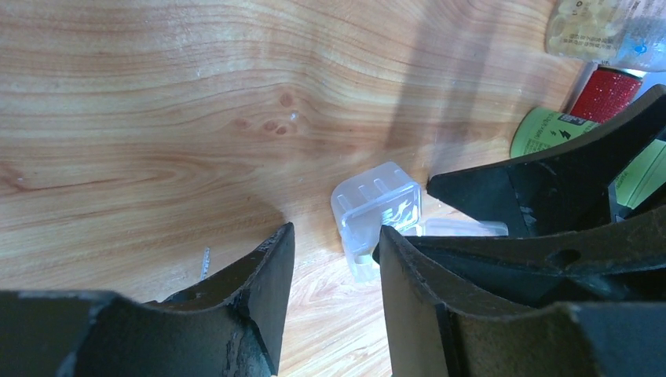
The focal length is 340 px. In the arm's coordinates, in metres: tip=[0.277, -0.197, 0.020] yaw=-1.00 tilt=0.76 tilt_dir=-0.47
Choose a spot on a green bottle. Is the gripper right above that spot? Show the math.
Green bottle: at (549, 127)
Spot straight below the gripper: (335, 231)
Gap right in the picture ≈ 0.211 m
Gap up in the picture ≈ 0.003 m
Picture right, in the arm's axes = (cos(yaw), sin(yaw)) = (cos(-1.00), sin(-1.00)) = (0.540, -0.841)
Picture up, in the arm's axes = (-sin(yaw), cos(yaw)) = (0.841, 0.540)
Move = gap right × picture right + gap up × picture up = 0.211 × (0.540, -0.841) + 0.003 × (0.841, 0.540) = (0.116, -0.176) m
New position = tip + move = (0.277, -0.197) + (0.116, -0.176) = (0.393, -0.373) m
Distance to move = √(0.116² + (-0.176)²) = 0.211 m
Lined up (within 0.02 m)? 0.211 ≥ 0.02, so no
